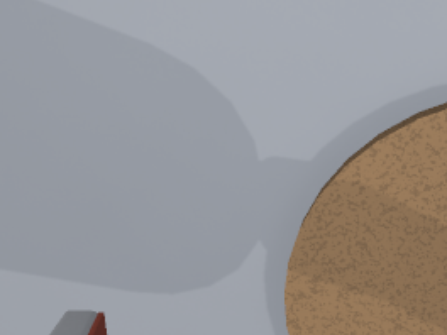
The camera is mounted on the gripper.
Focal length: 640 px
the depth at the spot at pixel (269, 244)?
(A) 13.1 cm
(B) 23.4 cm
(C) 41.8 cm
A
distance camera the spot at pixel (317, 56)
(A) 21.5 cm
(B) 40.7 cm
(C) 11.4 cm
C
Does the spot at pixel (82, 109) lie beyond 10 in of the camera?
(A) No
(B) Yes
A
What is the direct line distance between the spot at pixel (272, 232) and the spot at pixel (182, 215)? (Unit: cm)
1.9 cm
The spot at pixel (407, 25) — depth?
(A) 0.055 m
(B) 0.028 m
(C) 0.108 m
C
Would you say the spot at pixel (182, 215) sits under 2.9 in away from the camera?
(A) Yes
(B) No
B
